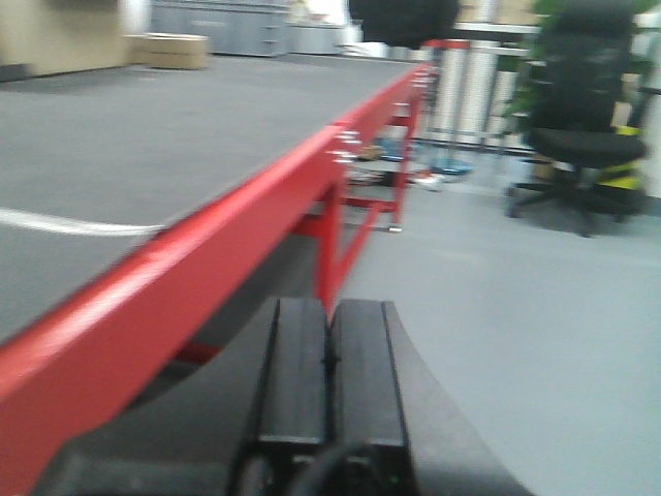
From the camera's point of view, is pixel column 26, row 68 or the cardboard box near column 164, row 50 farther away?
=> cardboard box near column 164, row 50
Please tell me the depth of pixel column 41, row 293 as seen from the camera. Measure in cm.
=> 33.1
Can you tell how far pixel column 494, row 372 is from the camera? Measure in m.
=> 1.597
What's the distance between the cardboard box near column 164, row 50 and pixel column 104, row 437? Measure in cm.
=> 185.7
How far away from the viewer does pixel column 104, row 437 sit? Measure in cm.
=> 6.7
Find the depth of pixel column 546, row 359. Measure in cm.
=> 167.0
